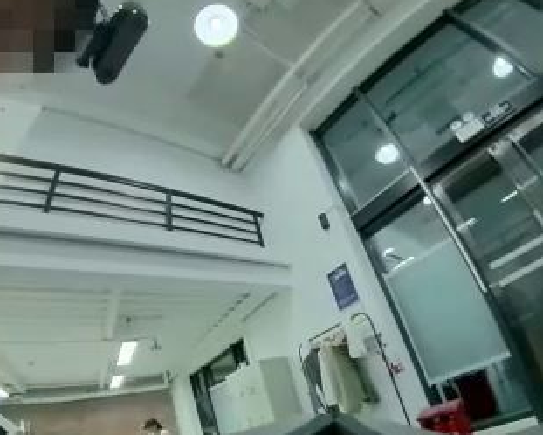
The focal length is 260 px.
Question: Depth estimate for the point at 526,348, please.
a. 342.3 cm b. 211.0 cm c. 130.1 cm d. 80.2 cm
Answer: c.

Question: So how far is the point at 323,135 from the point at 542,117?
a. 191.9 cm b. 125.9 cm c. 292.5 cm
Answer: c.

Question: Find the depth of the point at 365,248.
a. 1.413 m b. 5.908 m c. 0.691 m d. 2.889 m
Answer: d.

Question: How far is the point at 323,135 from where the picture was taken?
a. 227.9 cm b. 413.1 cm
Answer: b.

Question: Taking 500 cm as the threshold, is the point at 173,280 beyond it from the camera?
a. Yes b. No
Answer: b.

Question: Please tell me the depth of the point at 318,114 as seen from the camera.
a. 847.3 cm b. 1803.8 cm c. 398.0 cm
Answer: c.

